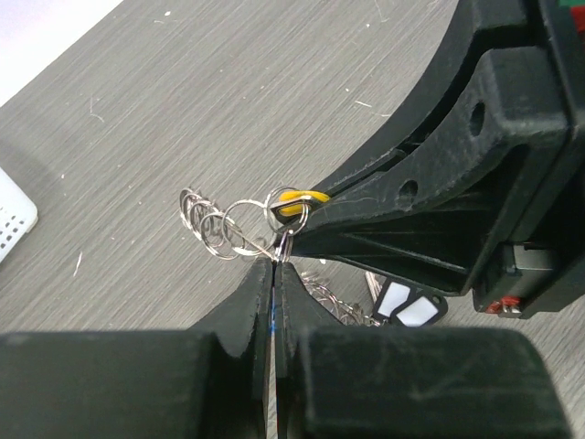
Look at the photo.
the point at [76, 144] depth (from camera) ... 45 centimetres
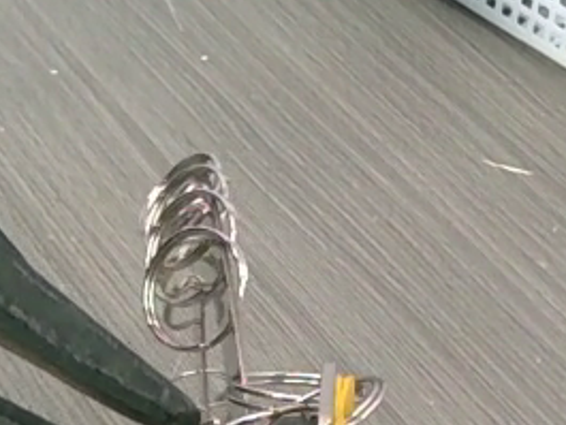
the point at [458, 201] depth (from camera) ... 43 centimetres
